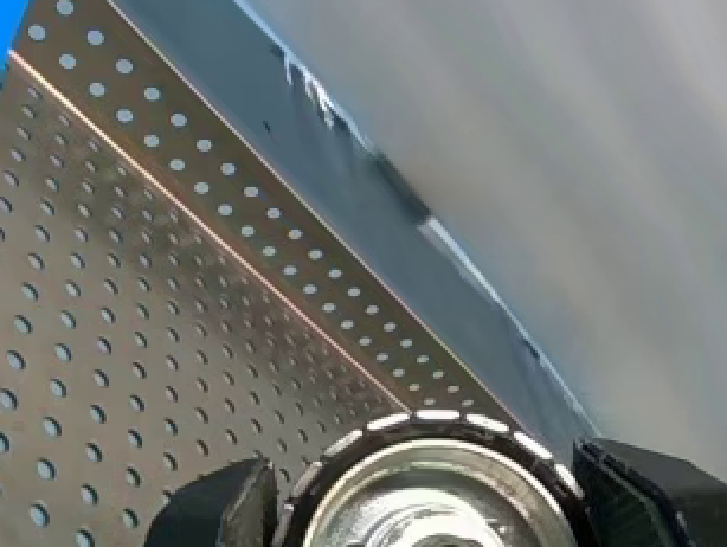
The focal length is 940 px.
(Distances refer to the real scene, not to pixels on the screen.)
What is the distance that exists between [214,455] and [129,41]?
0.590 ft

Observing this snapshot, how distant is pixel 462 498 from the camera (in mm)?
101

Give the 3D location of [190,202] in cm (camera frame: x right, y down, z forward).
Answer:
(-8.0, -3.2, 43.5)

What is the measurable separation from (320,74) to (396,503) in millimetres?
645

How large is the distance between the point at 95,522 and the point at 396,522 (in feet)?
0.66

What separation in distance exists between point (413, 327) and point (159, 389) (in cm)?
21.3

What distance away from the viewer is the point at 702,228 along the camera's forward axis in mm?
808

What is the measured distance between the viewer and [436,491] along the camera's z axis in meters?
0.10

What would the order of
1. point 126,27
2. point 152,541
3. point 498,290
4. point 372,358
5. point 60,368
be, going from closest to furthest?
point 152,541, point 60,368, point 126,27, point 372,358, point 498,290

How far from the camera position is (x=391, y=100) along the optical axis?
74.3 centimetres

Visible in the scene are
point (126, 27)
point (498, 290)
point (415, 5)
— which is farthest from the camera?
point (498, 290)

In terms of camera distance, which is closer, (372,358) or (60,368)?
(60,368)

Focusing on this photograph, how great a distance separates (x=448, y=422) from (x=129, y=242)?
0.962 ft

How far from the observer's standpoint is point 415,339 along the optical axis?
530 millimetres

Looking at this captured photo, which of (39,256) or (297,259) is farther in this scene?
(297,259)

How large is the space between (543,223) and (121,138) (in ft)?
1.57

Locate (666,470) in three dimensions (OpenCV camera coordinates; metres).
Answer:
(0.030, 0.019, 0.091)

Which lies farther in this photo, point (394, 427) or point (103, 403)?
point (103, 403)

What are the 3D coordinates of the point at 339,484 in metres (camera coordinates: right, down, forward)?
(-0.003, 0.023, 0.099)

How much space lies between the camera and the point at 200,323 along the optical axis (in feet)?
1.28

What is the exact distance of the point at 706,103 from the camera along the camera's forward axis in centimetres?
72.4

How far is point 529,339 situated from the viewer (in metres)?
0.91

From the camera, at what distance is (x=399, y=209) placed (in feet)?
2.48
